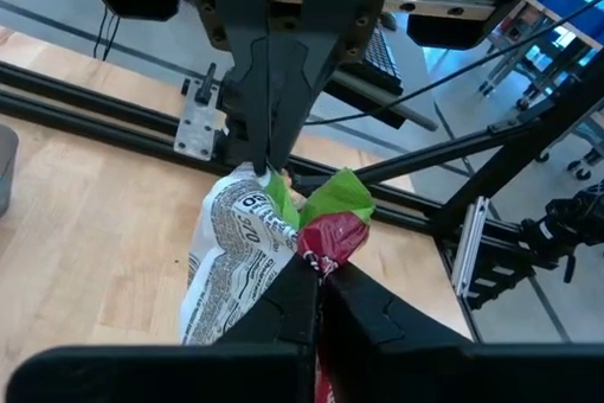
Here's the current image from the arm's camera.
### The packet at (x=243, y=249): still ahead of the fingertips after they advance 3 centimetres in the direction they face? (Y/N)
N

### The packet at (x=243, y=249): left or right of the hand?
Left!

